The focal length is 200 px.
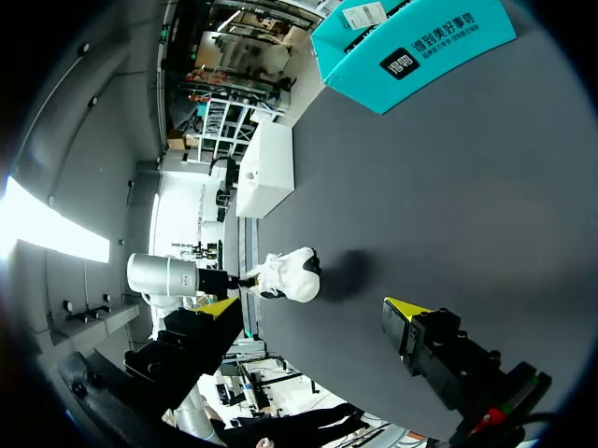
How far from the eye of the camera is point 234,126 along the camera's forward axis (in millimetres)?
3795

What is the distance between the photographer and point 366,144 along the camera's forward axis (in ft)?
1.31

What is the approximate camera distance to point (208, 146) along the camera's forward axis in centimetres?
433.8

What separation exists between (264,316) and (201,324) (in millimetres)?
1000

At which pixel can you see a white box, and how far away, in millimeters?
(265, 169), 644 millimeters

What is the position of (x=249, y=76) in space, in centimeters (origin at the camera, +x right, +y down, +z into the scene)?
(-117.6, -283.0, 264.7)

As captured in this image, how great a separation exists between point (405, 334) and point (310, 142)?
0.64 metres

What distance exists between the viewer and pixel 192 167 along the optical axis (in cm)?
433.0

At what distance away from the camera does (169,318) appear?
0.06 m

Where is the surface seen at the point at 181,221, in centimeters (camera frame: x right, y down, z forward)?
(-327.3, -20.1, 411.1)

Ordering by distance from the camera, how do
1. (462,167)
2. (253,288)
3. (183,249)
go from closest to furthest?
(462,167) → (253,288) → (183,249)

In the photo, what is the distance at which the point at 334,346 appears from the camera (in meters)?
0.45

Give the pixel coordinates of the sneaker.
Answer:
[291, 273]

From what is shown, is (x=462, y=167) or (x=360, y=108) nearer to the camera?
(x=462, y=167)

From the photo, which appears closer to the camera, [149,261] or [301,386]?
[149,261]

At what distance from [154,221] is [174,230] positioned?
59.5 cm

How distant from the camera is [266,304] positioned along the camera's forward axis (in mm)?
914

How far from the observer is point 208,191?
15.036 ft

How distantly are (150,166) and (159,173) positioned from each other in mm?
335
